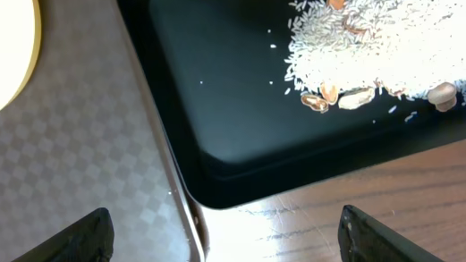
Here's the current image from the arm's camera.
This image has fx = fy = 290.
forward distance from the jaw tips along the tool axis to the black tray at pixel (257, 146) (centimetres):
14.2
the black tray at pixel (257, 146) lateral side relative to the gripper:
right
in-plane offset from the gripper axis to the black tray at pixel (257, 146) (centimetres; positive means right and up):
[3.0, -4.4]
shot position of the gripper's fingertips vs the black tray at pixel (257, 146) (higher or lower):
lower
